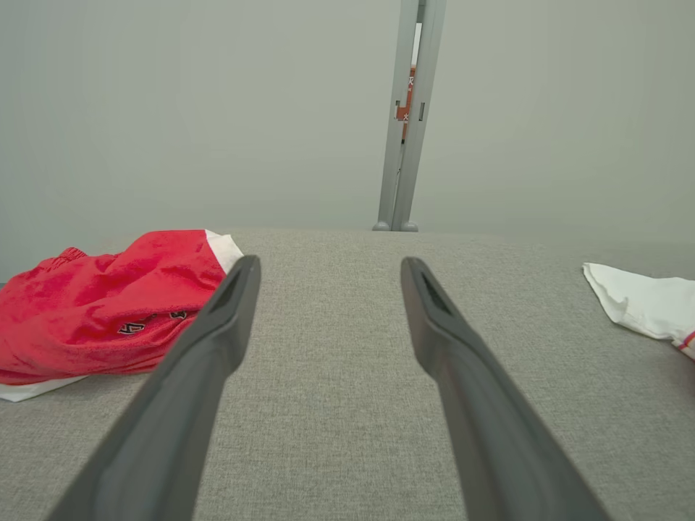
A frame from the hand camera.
(1) point (32, 443) or point (310, 312) nearer to camera
Reply in plain English.
Solution: Should be point (32, 443).
(2) how far away is point (192, 212) from the camera in this shot
(Unit: mm) Reply in plain English.
Solution: 747 mm.
(3) Measure point (310, 312) to point (102, 327), straight line. (Unit: mm) Reply in plain English.
Solution: Roughly 157 mm in a straight line.
(4) Quick one: depth of point (111, 34)? (Unit: mm) Reply in plain English.
Solution: The camera is 564 mm from point (111, 34).
(5) how about point (102, 327), is it farther than 300 mm from the camera
(Y/N)
Solution: N.
(6) Does the camera see point (615, 429) from a shorter distance than point (574, 302)? (Y/N)
Solution: Y.
(7) Please give distance of point (111, 34) from point (32, 443). (Unit: mm) Reply in plain English.
Solution: Roughly 670 mm in a straight line.
